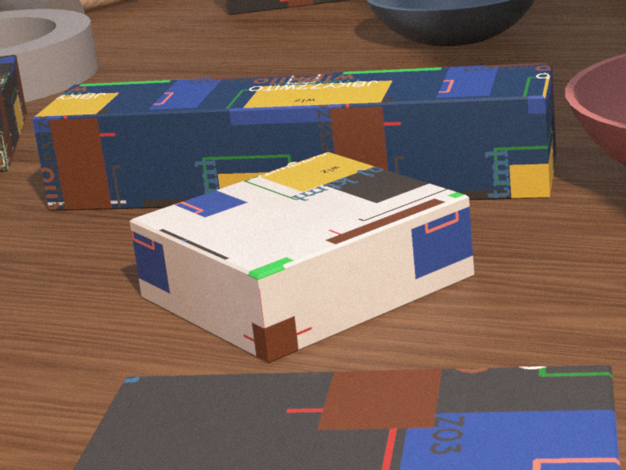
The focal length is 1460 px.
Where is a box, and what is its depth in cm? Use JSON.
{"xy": [302, 252], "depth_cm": 41.9}
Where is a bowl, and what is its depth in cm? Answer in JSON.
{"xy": [449, 20], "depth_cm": 69.7}
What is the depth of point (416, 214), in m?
0.438
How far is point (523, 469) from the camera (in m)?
0.286
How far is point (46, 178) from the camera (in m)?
0.552
